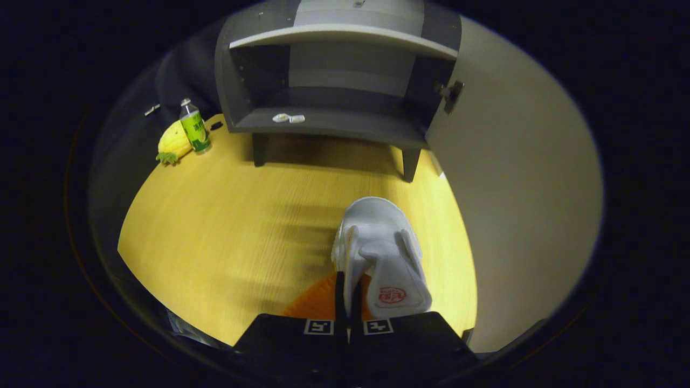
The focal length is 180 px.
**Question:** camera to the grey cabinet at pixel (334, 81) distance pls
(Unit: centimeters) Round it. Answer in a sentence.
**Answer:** Measured from the camera, the grey cabinet at pixel (334, 81) is 39 centimeters away.

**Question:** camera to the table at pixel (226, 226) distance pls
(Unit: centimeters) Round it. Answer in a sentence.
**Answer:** Measured from the camera, the table at pixel (226, 226) is 27 centimeters away.

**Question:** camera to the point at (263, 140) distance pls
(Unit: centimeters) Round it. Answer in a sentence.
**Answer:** Measured from the camera, the point at (263, 140) is 32 centimeters away.

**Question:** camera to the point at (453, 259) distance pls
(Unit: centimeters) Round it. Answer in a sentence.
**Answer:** Measured from the camera, the point at (453, 259) is 27 centimeters away.

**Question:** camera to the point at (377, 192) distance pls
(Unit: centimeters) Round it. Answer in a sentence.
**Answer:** Measured from the camera, the point at (377, 192) is 34 centimeters away.

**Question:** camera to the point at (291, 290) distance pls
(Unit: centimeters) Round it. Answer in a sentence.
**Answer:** Measured from the camera, the point at (291, 290) is 22 centimeters away.

